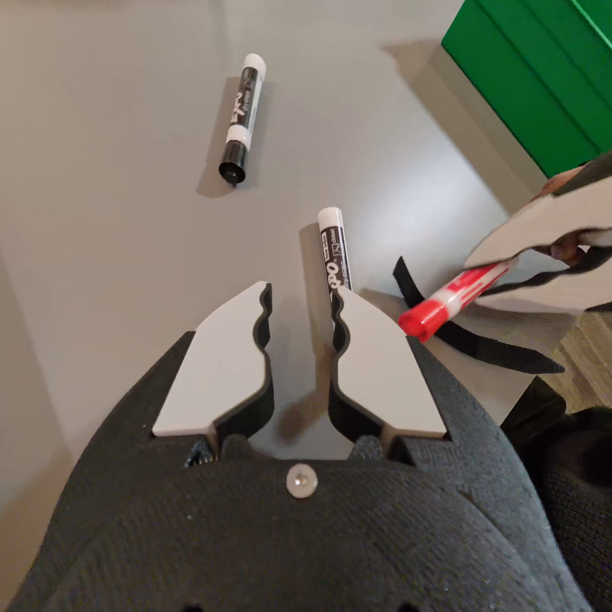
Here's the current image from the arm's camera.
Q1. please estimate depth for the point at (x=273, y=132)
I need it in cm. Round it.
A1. 22 centimetres

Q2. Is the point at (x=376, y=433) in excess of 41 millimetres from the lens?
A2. yes

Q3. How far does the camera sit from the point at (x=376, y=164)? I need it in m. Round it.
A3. 0.25 metres

